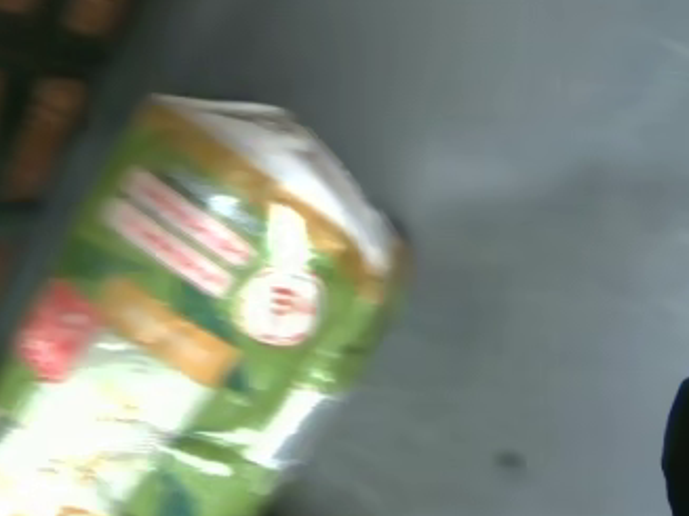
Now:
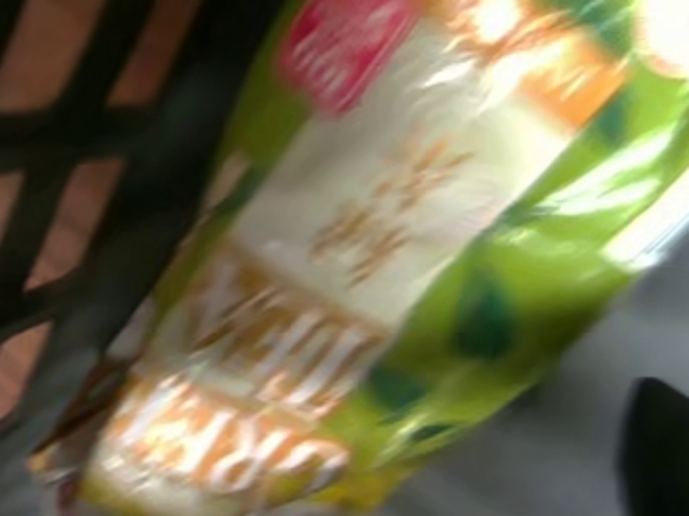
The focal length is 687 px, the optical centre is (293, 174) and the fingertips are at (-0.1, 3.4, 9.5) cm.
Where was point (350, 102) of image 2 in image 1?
[62, 372]
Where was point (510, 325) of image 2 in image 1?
[195, 511]
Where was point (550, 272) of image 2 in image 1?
[215, 474]
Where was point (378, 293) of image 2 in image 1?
[96, 493]
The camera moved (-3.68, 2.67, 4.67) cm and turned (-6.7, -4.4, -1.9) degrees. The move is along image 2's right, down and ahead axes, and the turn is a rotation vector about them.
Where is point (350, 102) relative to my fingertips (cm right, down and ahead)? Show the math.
Match in image 1: (62, 372)
Lens distortion: small
Corrected for the turn = (62, 372) rotated by (6.7, 4.4, 1.9) degrees = (120, 278)
Disparity in x = 120 - 350 = -230 px
Pixels from centre = 120 - 293 = -173 px
Depth = (focal length * move right - pixels from centre * move ahead) / disparity = (687 * (-3.68) - (-173) * 4.67) / (-230) = (-2528.16 - (-807.91)) / (-230) = -1720.25 / (-230) = 7.5 cm
Right of the camera = (x - centre x) * depth / focal length = (350 - 293) * 7.5 / 687 = 0.6 cm
Down from the camera = (y - centre y) * depth / focal length = (102 - 174) * 7.5 / 687 = -0.8 cm
Offset = (right, down, depth) - fingertips = (0.6, -0.8, 7.5) - (-0.1, 3.4, 9.5) = (0.7, -4.2, -2.0) cm
Is that point where the fingertips would close? no
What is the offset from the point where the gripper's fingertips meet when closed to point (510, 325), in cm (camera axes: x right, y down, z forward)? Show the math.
Match in image 1: (195, 511)
Lens distortion: small
Corrected for the turn = (195, 511) rotated by (6.7, 4.4, 1.9) degrees = (243, 412)
Disparity in x = 243 - 510 = -267 px
Pixels from centre = 243 - 293 = -50 px
Depth = (focal length * move right - pixels from centre * move ahead) / disparity = (687 * (-3.68) - (-50) * 4.67) / (-267) = (-2528.16 - (-233.5)) / (-267) = -2294.66 / (-267) = 8.6 cm
Right of the camera = (x - centre x) * depth / focal length = (510 - 293) * 8.6 / 687 = 2.7 cm
Down from the camera = (y - centre y) * depth / focal length = (325 - 174) * 8.6 / 687 = 1.9 cm
Offset = (right, down, depth) - fingertips = (2.7, 1.9, 8.6) - (-0.1, 3.4, 9.5) = (2.8, -1.5, -0.9) cm
Is that point where the fingertips would close? maybe
